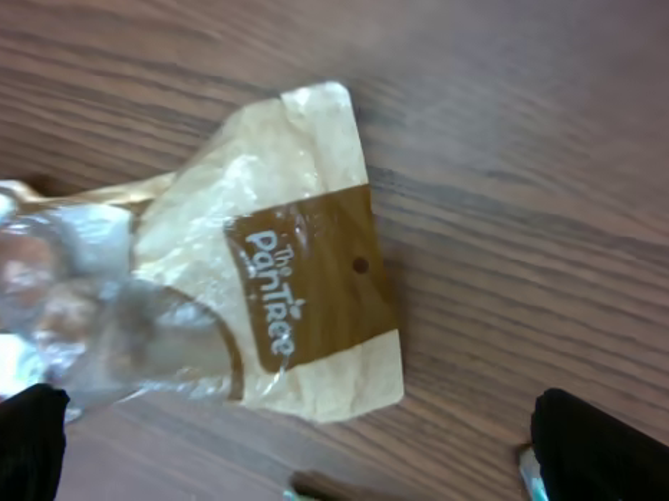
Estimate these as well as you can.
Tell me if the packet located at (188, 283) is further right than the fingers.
Nope
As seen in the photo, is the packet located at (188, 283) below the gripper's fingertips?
Nope
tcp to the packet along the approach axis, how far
10.7 cm
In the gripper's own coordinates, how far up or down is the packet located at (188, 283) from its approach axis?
3.2 cm down
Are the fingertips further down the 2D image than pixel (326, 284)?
Yep
